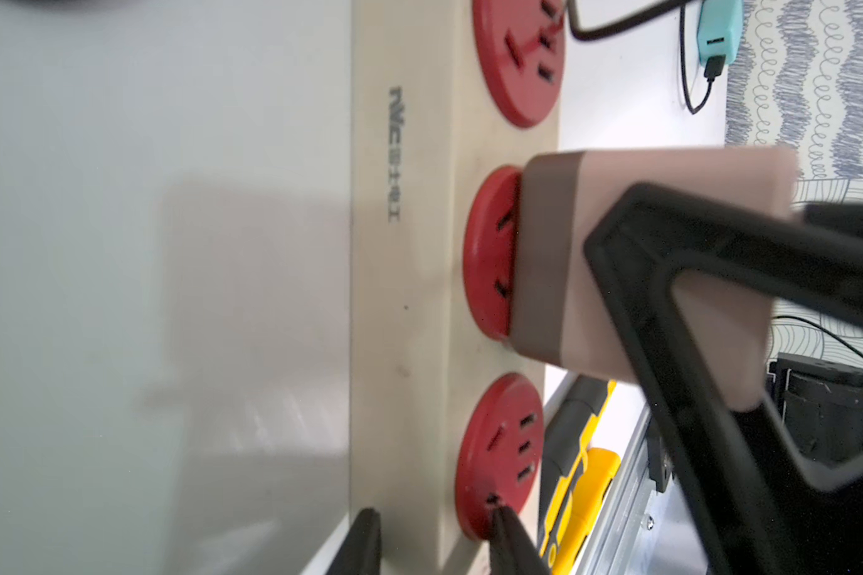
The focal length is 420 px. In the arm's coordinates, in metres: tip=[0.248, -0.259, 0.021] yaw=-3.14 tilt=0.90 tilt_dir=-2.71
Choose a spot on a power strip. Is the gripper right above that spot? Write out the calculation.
Power strip: pixel (433, 135)
Going straight down, the gripper lands at: (437, 530)
Offset right in the image ≈ -0.007 m
Offset up in the image ≈ 0.079 m
Image right, in the arm's axes = (cos(yaw), sin(yaw)) = (cos(-3.14), sin(-3.14)) = (-1.000, -0.002)
Image up, in the arm's axes = (-sin(yaw), cos(yaw)) = (0.002, -1.000)
Move = offset right × image right + offset up × image up = -0.007 × (-1.000, -0.002) + 0.079 × (0.002, -1.000) = (0.007, -0.079) m
Goal = tip + move = (0.248, -0.259) + (0.007, -0.079) = (0.255, -0.338) m
Length of the move = √(0.007² + (-0.079)²) = 0.079 m
Lined up (within 0.02 m)? 0.079 ≥ 0.02, so no
